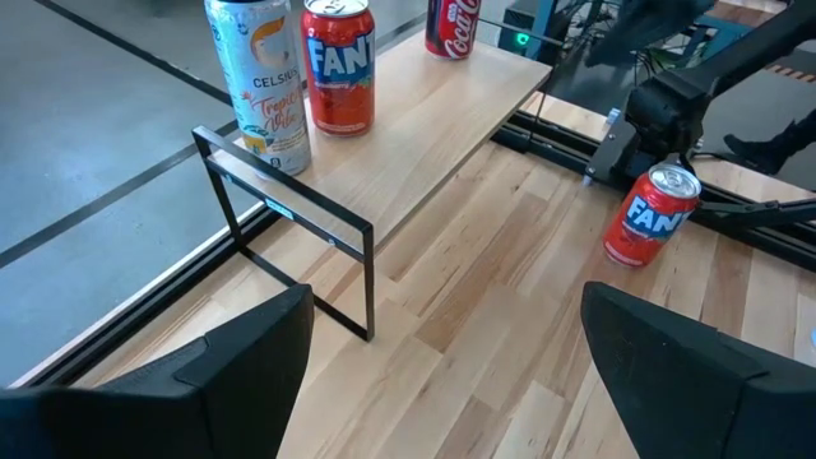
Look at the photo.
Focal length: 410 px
L/R of the silver can w.r.t. gripper ... Left
the silver can offset from the jaw tips along pointing direction ... 23 centimetres
gripper line to the silver can, vertical (wrist cam) ... Up 6 centimetres
